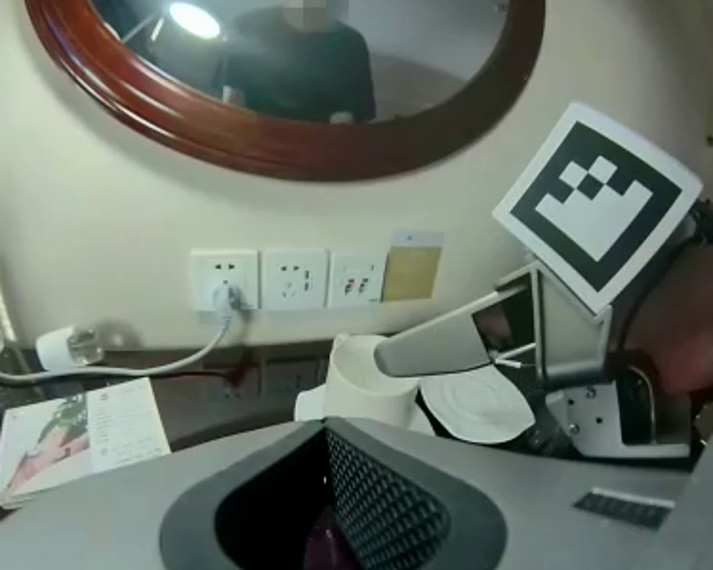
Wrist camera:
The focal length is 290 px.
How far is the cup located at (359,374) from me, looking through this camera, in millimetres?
259 millimetres
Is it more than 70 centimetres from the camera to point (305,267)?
No
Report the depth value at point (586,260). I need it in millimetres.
94 millimetres
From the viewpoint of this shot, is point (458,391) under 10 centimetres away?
No
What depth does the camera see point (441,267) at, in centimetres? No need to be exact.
49 centimetres
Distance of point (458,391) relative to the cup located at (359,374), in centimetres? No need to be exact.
18 centimetres
